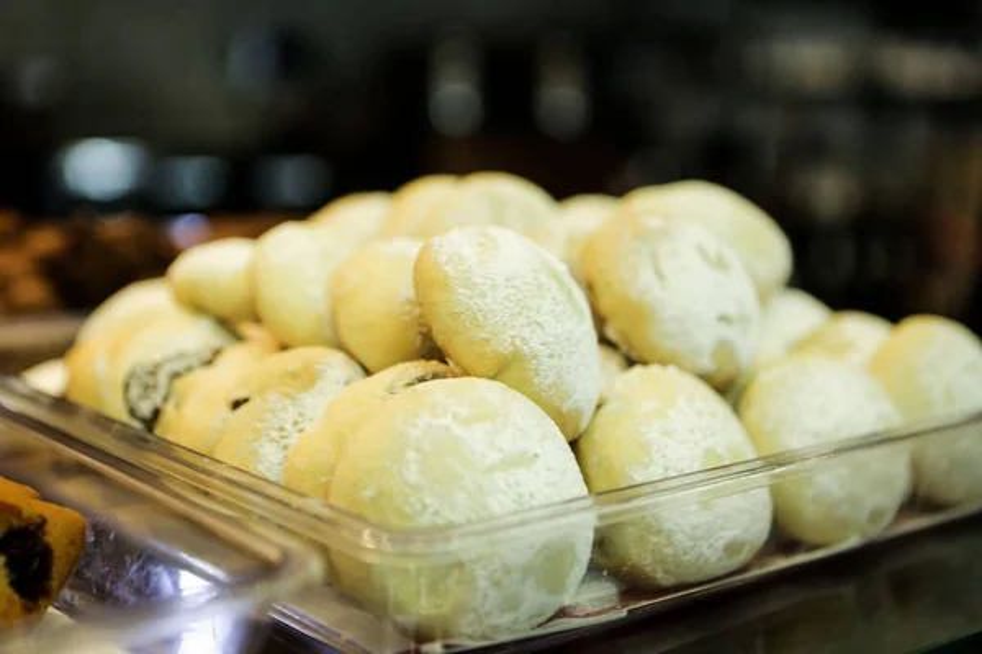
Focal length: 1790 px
| the dark chocolate filling at x=159, y=383 distance to camera | 44 centimetres |
| the powdered sugar cookie at x=463, y=486 measured width | 5 centimetres |
